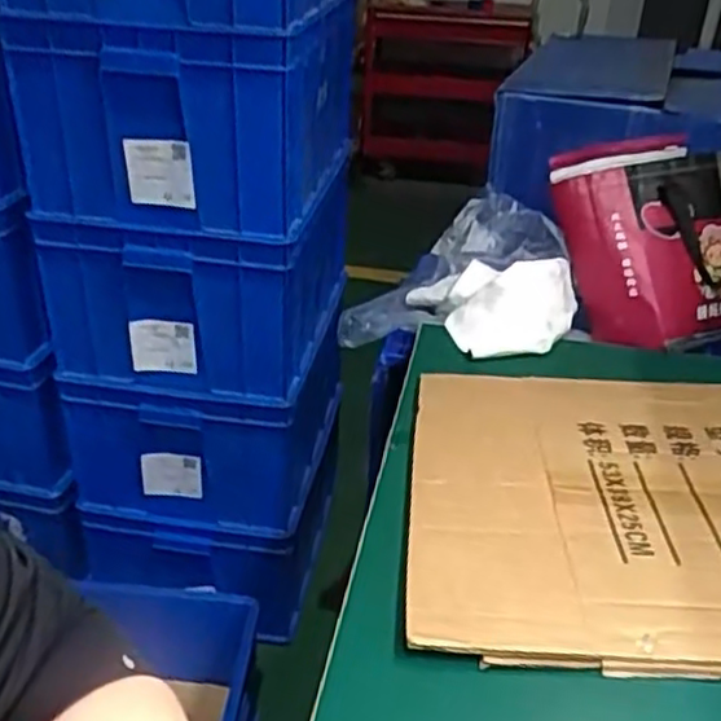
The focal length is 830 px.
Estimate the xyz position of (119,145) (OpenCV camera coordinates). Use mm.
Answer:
(-340, -303, 1178)

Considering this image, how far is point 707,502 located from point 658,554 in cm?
9.6

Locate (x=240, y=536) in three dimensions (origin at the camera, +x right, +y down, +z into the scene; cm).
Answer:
(-21.8, 32.0, 151.8)

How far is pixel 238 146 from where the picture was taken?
1168 millimetres

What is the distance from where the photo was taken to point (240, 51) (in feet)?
3.556

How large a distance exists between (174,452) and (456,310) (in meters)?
0.641

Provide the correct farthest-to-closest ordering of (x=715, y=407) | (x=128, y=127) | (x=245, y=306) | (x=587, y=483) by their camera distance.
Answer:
(x=245, y=306) → (x=128, y=127) → (x=715, y=407) → (x=587, y=483)

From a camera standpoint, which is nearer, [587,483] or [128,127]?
[587,483]

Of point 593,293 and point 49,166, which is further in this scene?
point 49,166

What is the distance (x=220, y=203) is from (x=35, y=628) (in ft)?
3.030

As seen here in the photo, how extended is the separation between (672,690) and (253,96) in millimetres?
875

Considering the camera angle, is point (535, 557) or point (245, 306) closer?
point (535, 557)

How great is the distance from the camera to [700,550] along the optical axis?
26.78 inches

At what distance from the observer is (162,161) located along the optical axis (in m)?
1.171

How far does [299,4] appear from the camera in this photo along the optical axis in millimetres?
1138

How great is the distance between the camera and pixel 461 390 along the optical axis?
0.888 metres

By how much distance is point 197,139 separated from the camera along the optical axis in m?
1.149

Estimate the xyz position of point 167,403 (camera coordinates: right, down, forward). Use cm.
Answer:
(-31.8, 7.1, 137.8)

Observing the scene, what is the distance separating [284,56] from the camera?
108.4 cm

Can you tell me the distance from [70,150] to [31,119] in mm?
69

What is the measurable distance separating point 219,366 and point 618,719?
903 millimetres

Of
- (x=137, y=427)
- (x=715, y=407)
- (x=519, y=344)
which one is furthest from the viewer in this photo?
(x=137, y=427)

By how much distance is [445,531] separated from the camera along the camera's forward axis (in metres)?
0.702
